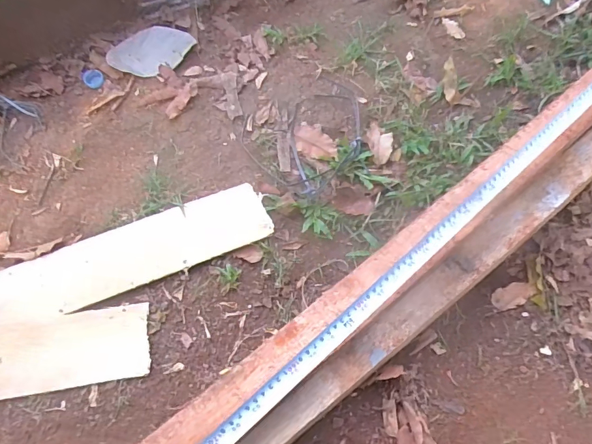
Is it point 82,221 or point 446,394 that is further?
point 82,221

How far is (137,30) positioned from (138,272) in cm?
48.0

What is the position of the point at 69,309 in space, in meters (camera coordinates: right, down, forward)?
(-0.310, 0.119, 0.562)

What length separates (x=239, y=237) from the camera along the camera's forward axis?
0.607m

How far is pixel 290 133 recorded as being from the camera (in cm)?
68.4

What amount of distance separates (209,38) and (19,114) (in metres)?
0.355

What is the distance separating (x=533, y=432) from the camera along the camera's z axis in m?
0.511

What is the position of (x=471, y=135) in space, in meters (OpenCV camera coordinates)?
(0.281, -0.139, 0.687)

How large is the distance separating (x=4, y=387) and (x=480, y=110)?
80.7cm

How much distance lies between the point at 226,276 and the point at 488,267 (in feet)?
1.137

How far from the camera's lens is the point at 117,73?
2.412ft

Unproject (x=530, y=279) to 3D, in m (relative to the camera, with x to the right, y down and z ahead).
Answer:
(0.326, 0.079, 0.599)

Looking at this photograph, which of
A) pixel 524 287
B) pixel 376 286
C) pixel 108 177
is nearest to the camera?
pixel 376 286

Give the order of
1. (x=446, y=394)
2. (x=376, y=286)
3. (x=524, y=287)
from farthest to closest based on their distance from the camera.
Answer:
(x=524, y=287) > (x=446, y=394) > (x=376, y=286)

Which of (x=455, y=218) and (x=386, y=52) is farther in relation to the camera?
(x=386, y=52)

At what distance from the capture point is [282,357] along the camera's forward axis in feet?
1.515

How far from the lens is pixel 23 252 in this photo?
598 millimetres

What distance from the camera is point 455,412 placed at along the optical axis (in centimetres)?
52.0

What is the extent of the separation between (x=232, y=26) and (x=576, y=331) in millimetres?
741

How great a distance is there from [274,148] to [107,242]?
0.292 meters

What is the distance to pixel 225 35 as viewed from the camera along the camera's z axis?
0.779 meters

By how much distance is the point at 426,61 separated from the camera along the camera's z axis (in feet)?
2.466

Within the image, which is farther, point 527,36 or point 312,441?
point 527,36
